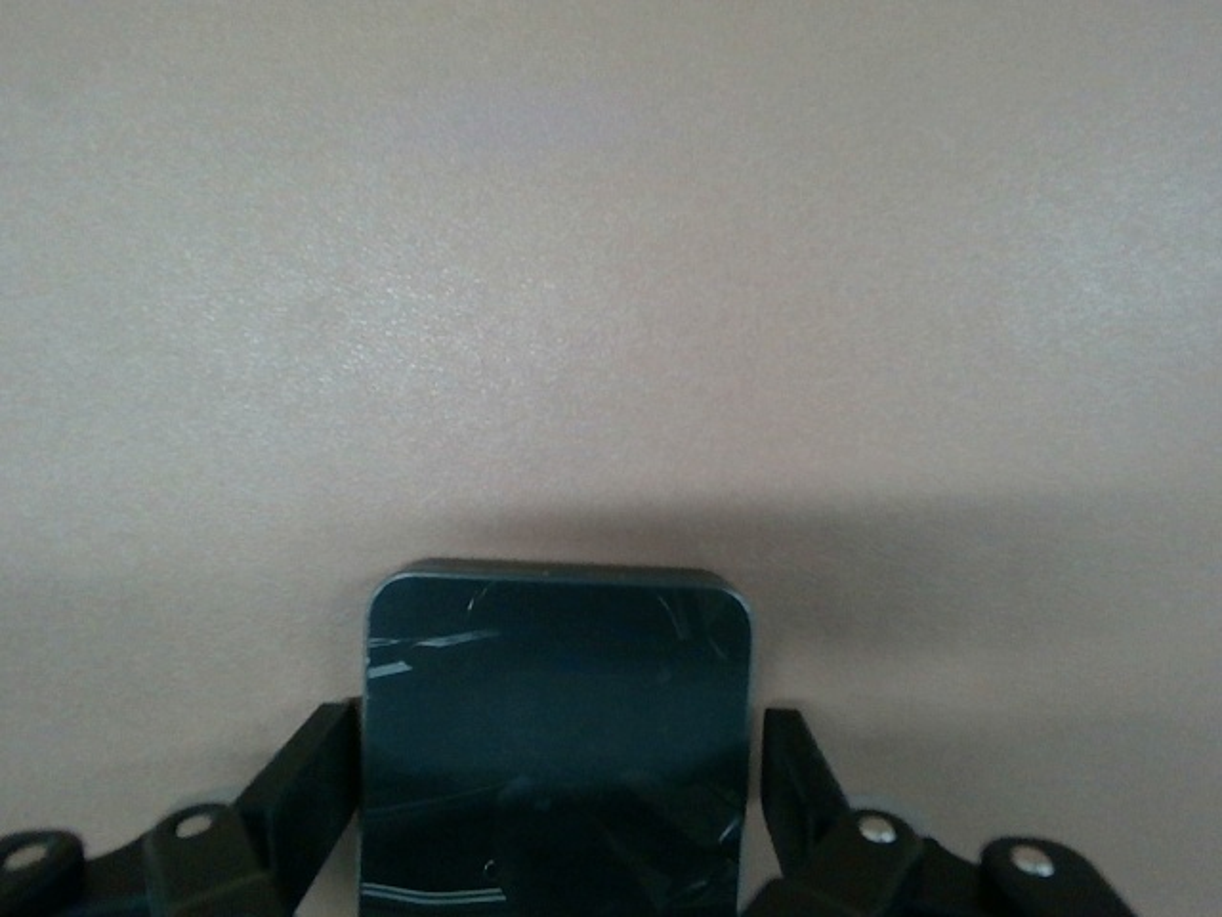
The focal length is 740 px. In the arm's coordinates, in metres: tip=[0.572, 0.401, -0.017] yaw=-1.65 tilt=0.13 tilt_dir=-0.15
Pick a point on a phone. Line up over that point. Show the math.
Phone: at (558, 738)
Spot straight below the gripper: (567, 730)
Offset right in the picture ~ 0.001 m
Offset up in the picture ~ 0.006 m
Picture right, in the arm's axes = (cos(yaw), sin(yaw)) = (cos(-1.65), sin(-1.65)) = (-0.079, -0.997)
Picture up, in the arm's axes = (-sin(yaw), cos(yaw)) = (0.997, -0.079)
Move = offset right * picture right + offset up * picture up = 0.001 * (-0.079, -0.997) + 0.006 * (0.997, -0.079) = (0.006, -0.001) m
Target = tip + move = (0.572, 0.401) + (0.006, -0.001) = (0.578, 0.400) m
Length of the move = sqrt(0.006**2 + (-0.001)**2) = 0.006 m
Lined up to begin with (within 0.02 m)? 0.006 < 0.02, so yes
